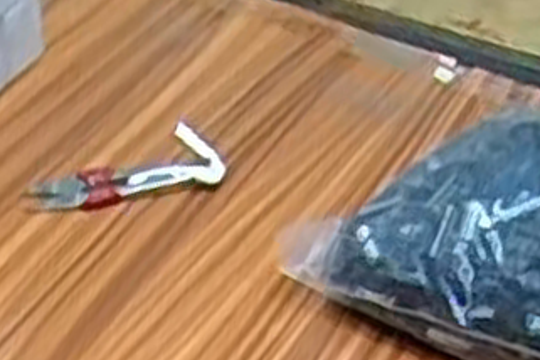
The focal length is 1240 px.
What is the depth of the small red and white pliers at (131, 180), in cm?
67.5
